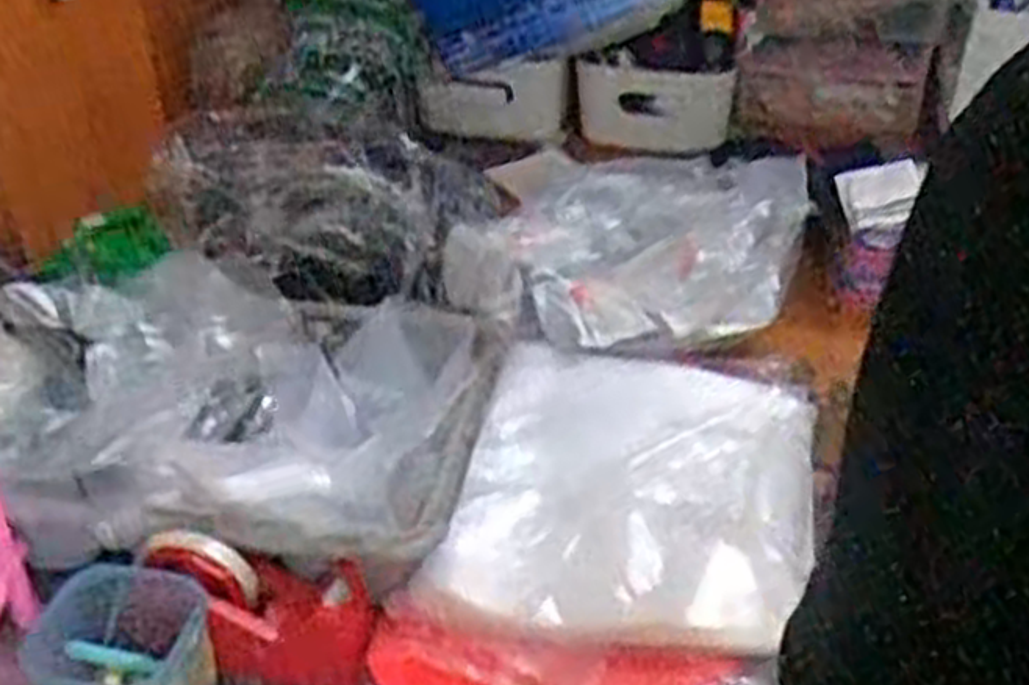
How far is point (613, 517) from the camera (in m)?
0.96
